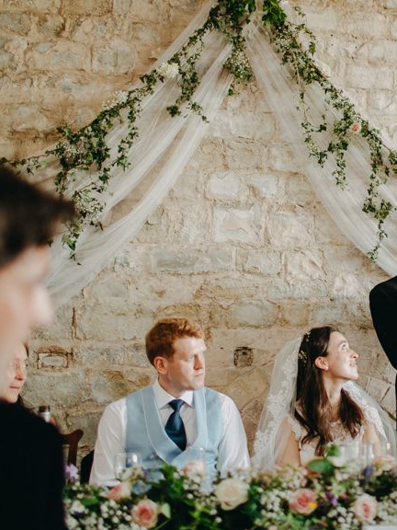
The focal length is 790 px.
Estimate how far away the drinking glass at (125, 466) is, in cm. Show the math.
Edge pixels: (119, 453), (119, 479)
Actual size ≈ 7.7 cm
Size in pixels = 479 - 453 = 26 px
Distance from the camera = focal length × actual size / size in pixels = 790 × 7.7 / 26 = 234.0 cm
